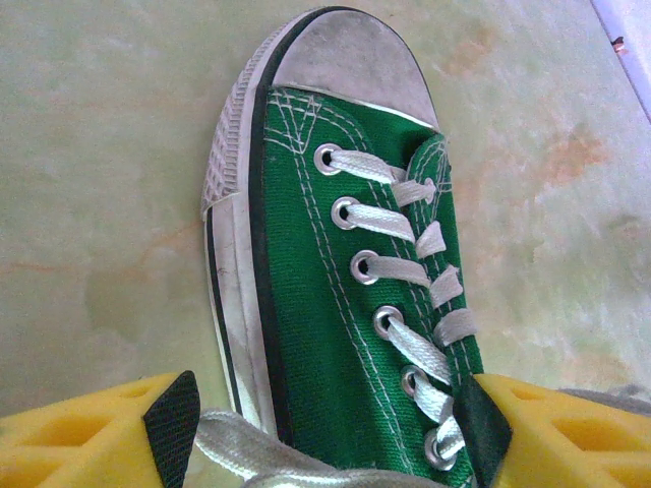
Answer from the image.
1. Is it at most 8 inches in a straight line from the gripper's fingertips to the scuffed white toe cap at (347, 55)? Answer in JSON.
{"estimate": true}
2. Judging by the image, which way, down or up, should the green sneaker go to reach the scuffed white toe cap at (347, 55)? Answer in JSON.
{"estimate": "up"}
